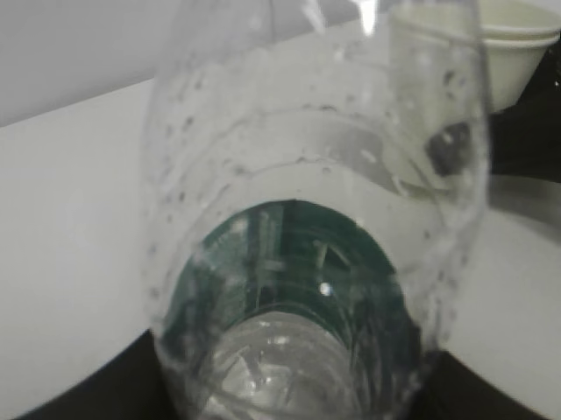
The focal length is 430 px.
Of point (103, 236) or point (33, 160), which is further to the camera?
point (33, 160)

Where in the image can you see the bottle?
[307, 220]

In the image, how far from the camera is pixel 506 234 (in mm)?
221

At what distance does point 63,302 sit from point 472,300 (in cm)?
18.4

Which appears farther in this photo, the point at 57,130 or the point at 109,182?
the point at 57,130

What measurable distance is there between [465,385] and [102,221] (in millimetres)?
215

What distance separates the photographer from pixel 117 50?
14.98 inches

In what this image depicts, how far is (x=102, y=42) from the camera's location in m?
0.369

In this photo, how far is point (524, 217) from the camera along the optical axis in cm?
23.2

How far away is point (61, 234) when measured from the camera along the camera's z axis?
0.779 ft

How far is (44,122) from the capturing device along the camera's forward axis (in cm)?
34.2

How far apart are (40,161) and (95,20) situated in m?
0.134

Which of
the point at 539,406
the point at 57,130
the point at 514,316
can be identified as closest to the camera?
the point at 539,406

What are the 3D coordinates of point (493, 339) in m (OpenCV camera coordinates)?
(0.086, 0.058, 0.174)

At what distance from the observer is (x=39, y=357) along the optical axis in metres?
0.178

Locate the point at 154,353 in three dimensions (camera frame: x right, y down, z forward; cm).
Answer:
(-2.4, 3.1, 8.4)

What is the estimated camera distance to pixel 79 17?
34.8 centimetres
